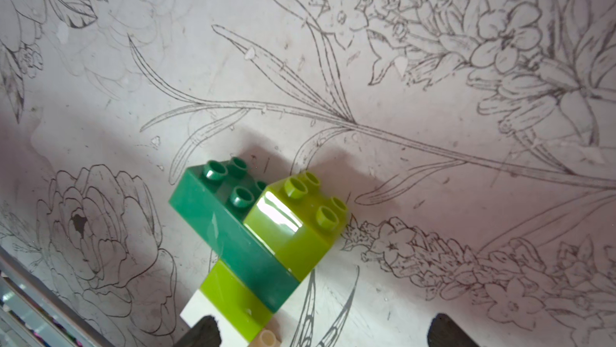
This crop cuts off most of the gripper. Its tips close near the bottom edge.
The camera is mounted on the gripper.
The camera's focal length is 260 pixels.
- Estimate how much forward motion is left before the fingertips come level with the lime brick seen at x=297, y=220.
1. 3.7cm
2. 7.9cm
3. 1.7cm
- 3.
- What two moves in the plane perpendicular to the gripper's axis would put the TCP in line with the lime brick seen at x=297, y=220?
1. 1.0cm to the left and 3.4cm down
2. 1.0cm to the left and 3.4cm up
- 2.
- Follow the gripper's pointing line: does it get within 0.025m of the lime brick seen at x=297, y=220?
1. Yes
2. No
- 2.
